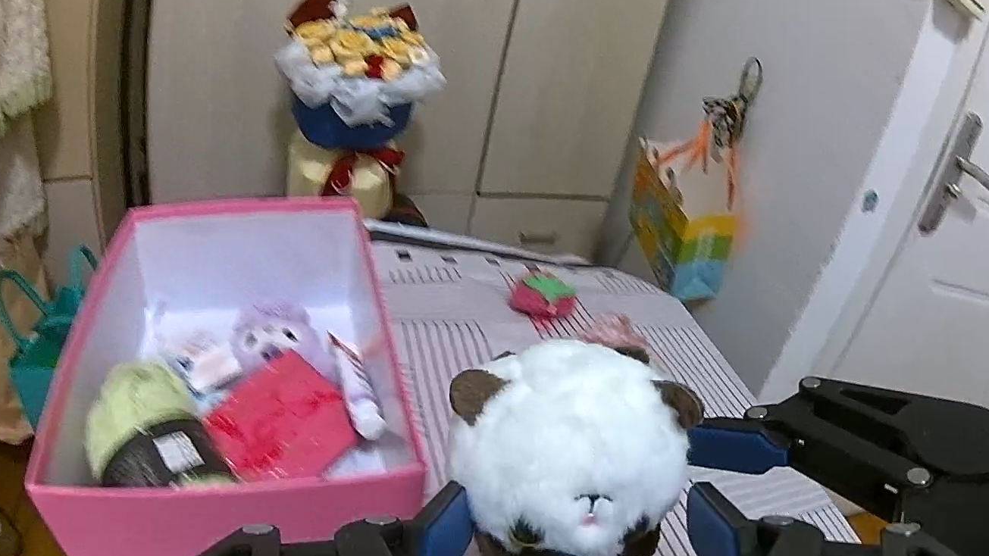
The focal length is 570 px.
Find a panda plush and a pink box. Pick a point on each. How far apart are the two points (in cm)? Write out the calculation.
Panda plush: pixel (568, 438), depth ~ 14.9 cm
Pink box: pixel (181, 264), depth ~ 39.1 cm
Offset in the image plane ~ 35.2 cm
Depth offset = 39.1 - 14.9 = 24.2 cm
Distance = sqrt(offset in the image plane**2 + depth offset**2) = sqrt(35.2**2 + 24.2**2) = 42.7 cm
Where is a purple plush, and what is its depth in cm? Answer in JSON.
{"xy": [265, 329], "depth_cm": 38.8}
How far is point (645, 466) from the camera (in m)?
0.155
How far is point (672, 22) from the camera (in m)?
1.141
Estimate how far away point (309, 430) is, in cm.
35.2
